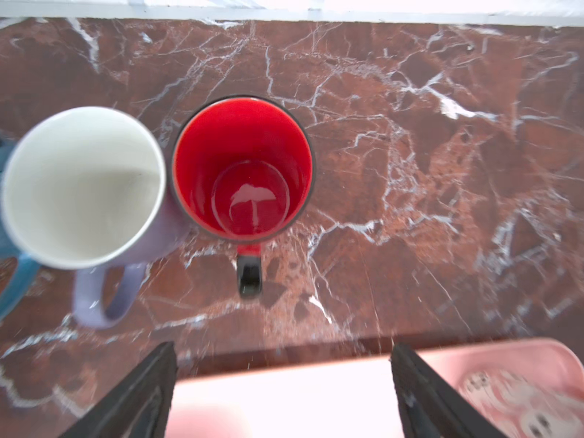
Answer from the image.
claw tip to the red mug distance	17.1 centimetres
